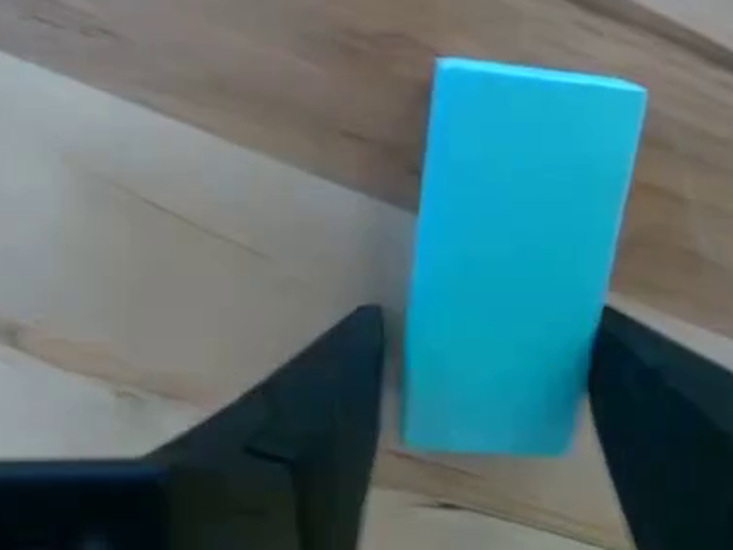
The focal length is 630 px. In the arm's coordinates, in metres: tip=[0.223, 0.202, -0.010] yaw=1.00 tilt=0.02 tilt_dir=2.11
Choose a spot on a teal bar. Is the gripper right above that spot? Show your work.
Teal bar: pixel (515, 251)
Where the gripper would land: (491, 331)
Gap right in the image ~ 0.002 m
Gap up in the image ~ 0.019 m
Image right, in the arm's axes = (cos(yaw), sin(yaw)) = (cos(1.00), sin(1.00)) = (0.540, 0.841)
Image up, in the arm's axes = (-sin(yaw), cos(yaw)) = (-0.841, 0.540)
Move = gap right * image right + gap up * image up = 0.002 * (0.540, 0.841) + 0.019 * (-0.841, 0.540) = (-0.015, 0.012) m
Goal = tip + move = (0.223, 0.202) + (-0.015, 0.012) = (0.208, 0.214) m
Distance to move = sqrt((-0.015)**2 + 0.012**2) = 0.019 m
Lined up (within 0.02 m)? 0.019 < 0.02, so yes
